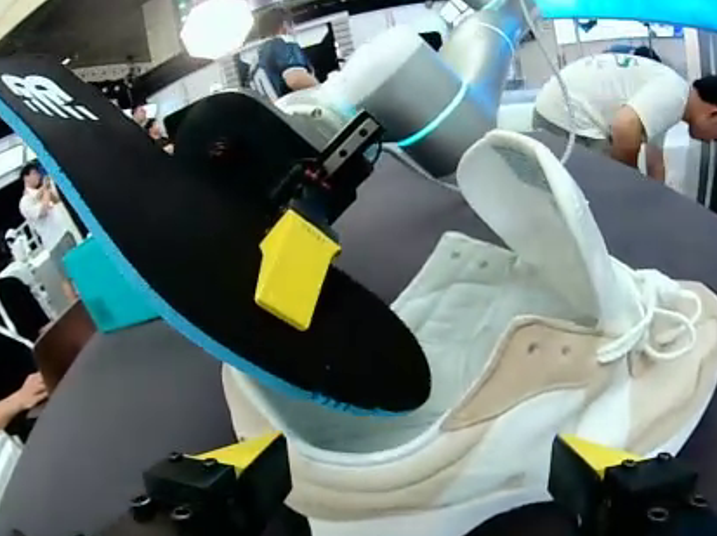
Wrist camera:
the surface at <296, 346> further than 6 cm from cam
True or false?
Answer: true
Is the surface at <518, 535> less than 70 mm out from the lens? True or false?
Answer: false
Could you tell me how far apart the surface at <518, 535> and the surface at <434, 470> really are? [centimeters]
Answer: roughly 8.5 cm
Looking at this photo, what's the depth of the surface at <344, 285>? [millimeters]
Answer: roughly 159 mm
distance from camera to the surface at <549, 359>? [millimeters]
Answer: roughly 102 mm
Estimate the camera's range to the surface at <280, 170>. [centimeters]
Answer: roughly 19.5 cm
